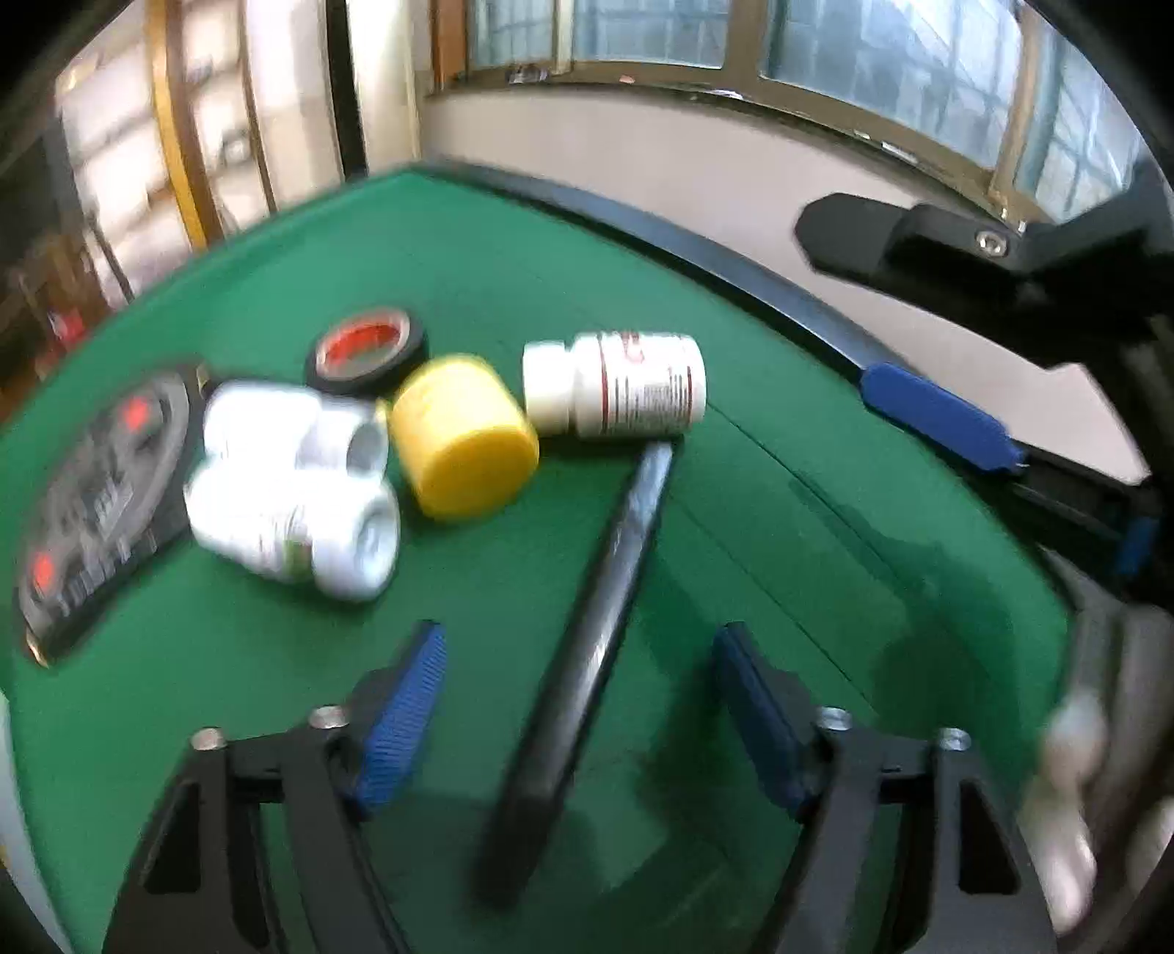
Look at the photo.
Operator: With the yellow jar as the destination, does the black tape roll travel closer to the camera or farther from the camera?
Robot: closer
Operator: Is the yellow jar narrow enough relative to a 0.6 inches gripper opening? Return a boolean.
Robot: false
Operator: Would the black tape roll need to be nudged right or left to be horizontally centred in the image?
Robot: right
